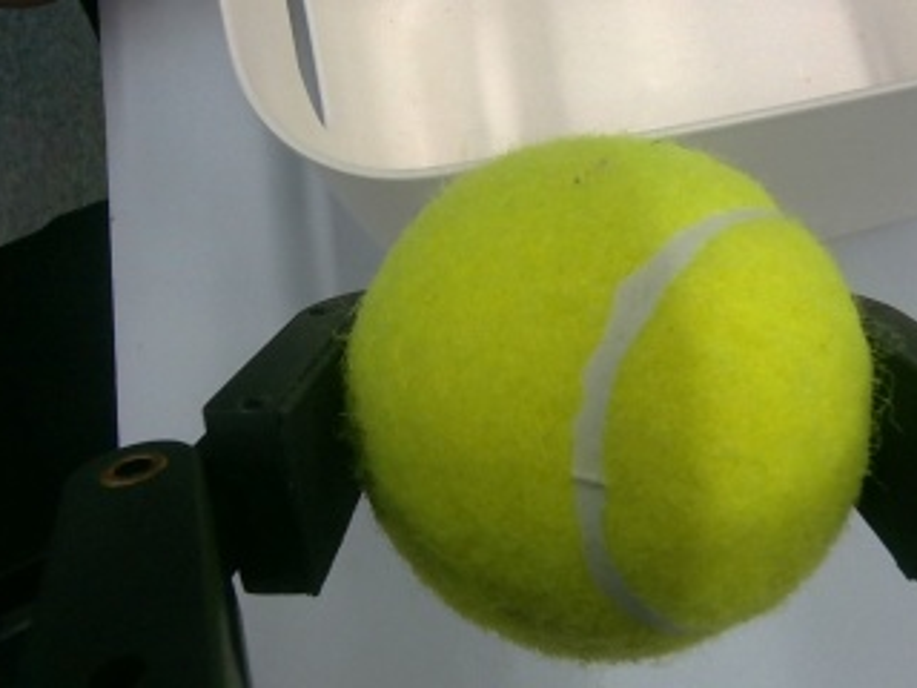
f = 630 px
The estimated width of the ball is 6 cm.
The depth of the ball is 6 cm.
